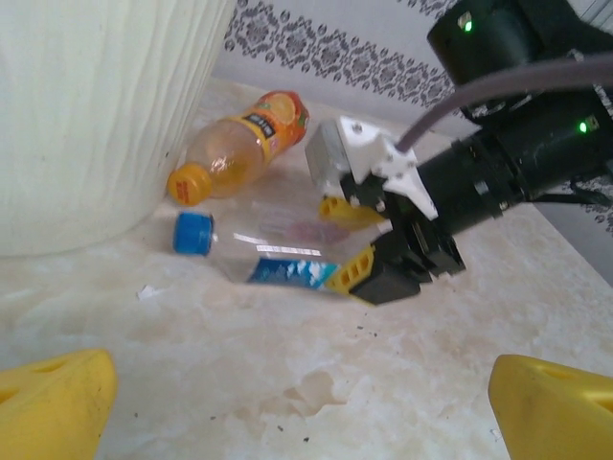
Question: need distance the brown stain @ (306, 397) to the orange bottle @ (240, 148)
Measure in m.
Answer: 0.205 m.

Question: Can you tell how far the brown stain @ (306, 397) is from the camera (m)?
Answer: 0.250 m.

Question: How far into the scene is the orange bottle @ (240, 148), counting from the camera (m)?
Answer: 0.326 m.

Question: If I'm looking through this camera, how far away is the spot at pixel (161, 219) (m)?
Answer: 0.300 m.

